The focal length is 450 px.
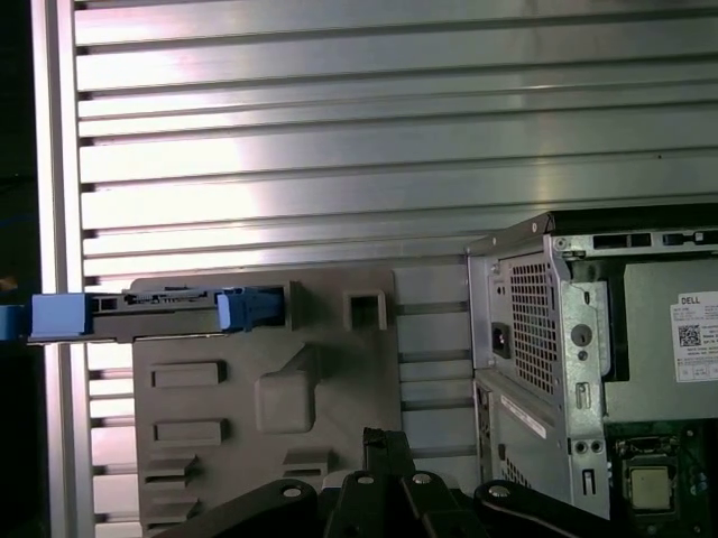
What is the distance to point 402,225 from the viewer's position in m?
0.372

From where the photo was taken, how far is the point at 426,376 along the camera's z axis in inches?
14.45

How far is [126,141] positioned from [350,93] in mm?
197

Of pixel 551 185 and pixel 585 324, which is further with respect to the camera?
pixel 551 185

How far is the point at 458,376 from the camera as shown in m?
0.368

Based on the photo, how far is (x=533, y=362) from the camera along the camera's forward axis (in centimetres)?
26.8

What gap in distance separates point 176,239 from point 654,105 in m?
0.421

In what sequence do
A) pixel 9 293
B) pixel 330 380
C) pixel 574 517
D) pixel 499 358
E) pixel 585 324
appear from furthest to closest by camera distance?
1. pixel 9 293
2. pixel 330 380
3. pixel 499 358
4. pixel 585 324
5. pixel 574 517

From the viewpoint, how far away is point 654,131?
37.3 centimetres

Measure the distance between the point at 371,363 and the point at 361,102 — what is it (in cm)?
22.0

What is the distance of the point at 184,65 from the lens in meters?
0.378

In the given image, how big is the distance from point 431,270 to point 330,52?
0.674 feet

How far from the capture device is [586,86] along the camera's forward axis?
0.374m

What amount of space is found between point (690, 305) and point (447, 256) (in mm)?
184

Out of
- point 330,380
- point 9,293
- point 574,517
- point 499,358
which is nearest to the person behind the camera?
point 574,517

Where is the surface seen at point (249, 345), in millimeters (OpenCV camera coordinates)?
(-90, 58, 364)

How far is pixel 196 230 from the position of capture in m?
0.374

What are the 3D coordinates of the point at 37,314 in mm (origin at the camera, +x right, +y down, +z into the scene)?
(-155, 19, 211)

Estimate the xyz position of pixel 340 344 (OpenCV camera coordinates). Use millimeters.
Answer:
(-15, 57, 364)

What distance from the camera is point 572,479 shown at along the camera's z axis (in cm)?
19.4

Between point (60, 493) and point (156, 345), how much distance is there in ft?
0.489

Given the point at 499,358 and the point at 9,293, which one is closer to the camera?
the point at 499,358

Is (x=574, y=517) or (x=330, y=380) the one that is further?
(x=330, y=380)
